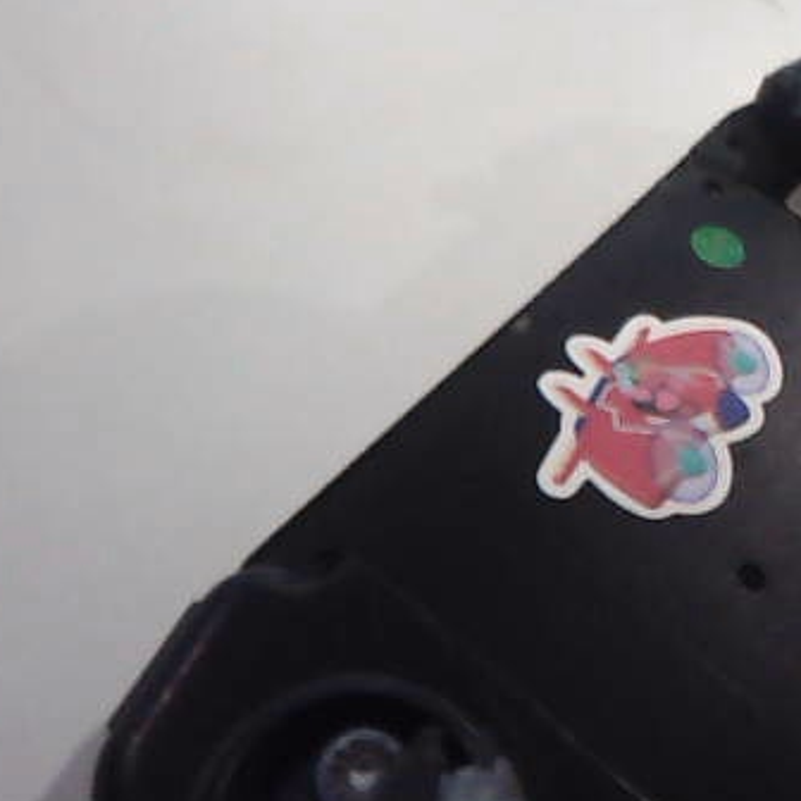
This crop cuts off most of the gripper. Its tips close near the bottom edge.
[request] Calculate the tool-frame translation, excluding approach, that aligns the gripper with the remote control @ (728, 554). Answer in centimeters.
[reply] In the gripper's own frame, pointing the fingers straight at the remote control @ (728, 554) calls for a shift of 3.4 cm to the right and 2.6 cm down.
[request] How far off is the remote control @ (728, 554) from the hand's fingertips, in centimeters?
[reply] The Euclidean distance from the gripper fingertips to the remote control @ (728, 554) is 7.3 cm.
